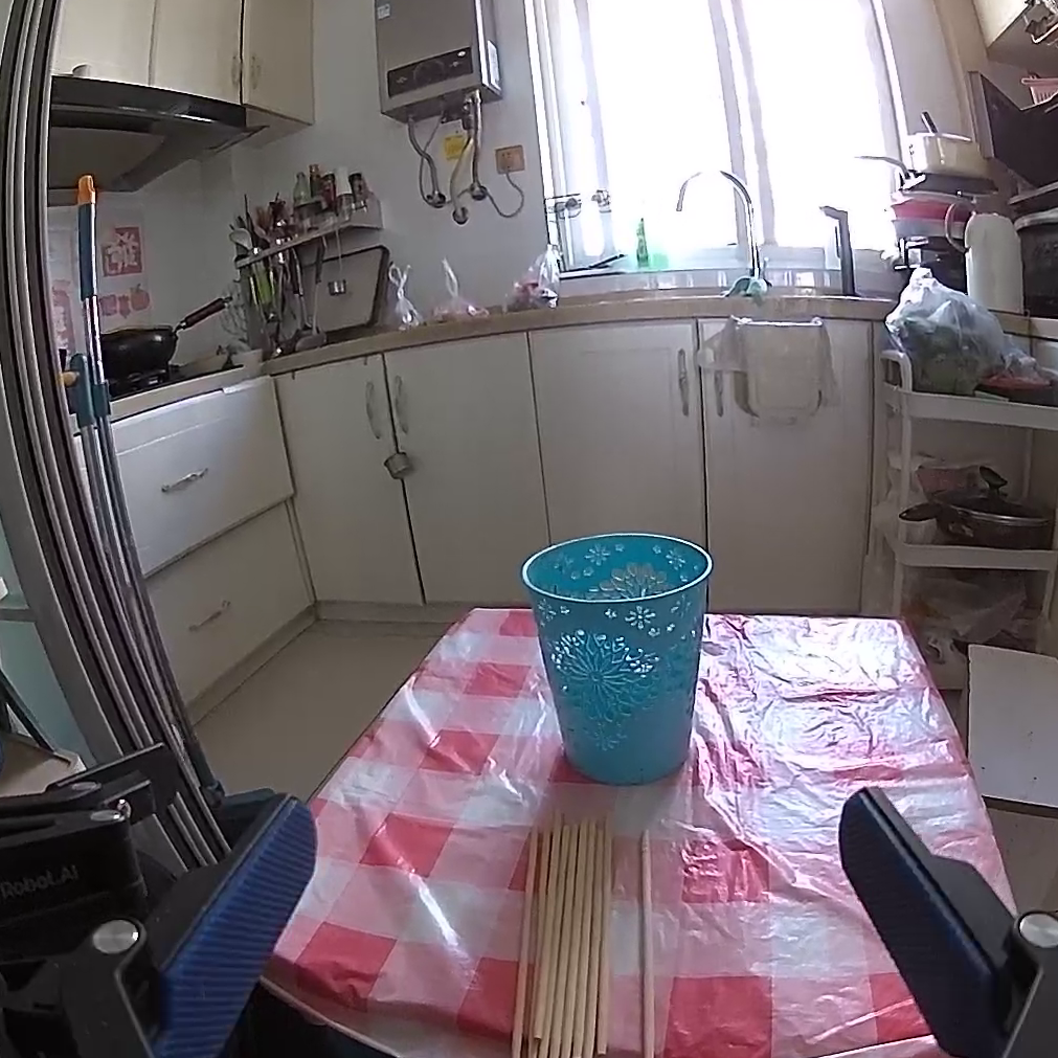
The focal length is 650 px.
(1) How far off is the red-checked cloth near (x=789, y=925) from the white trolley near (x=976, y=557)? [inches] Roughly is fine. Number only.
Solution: 39
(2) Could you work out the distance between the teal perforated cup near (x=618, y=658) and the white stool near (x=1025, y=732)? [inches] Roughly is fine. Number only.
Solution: 25
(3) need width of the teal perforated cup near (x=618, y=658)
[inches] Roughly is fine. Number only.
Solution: 4
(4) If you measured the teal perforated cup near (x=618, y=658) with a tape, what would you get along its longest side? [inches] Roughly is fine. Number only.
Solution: 8
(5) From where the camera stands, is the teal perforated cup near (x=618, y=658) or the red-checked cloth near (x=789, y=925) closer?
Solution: red-checked cloth
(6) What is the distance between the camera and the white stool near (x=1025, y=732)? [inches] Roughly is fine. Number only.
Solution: 27
